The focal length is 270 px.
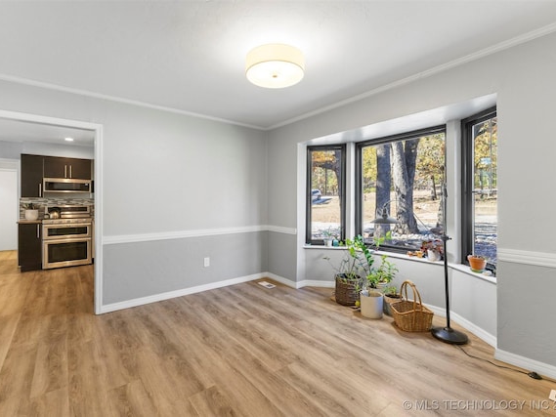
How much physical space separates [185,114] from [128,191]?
1.26 metres

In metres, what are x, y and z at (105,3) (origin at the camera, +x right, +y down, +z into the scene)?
(-1.06, -1.26, 1.64)

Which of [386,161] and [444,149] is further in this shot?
[386,161]

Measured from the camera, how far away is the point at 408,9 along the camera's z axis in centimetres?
175

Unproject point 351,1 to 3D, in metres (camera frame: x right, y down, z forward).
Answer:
(0.44, -1.26, 1.68)

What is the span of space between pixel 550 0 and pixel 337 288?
2965 mm

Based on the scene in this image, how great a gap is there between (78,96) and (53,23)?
1.26 m

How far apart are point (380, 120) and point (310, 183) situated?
149 cm

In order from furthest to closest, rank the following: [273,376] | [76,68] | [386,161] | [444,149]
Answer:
1. [386,161]
2. [444,149]
3. [76,68]
4. [273,376]

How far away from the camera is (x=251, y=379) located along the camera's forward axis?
76.9 inches

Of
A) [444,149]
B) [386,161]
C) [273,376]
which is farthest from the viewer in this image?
[386,161]

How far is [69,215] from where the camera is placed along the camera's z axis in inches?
214

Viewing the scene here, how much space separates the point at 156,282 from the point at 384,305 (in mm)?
2764

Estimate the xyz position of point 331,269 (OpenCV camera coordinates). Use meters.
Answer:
(0.77, 0.88, 3.99)

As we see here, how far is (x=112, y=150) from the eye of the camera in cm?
309

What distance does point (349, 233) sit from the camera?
4.02 m

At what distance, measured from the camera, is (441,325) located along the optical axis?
9.16 ft

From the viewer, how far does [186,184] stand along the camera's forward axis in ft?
12.0

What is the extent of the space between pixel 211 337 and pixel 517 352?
2.47 metres

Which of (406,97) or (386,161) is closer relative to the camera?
(406,97)

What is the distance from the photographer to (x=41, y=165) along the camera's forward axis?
5.11m

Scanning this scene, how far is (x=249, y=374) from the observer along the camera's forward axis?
6.59ft

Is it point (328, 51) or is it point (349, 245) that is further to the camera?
point (349, 245)
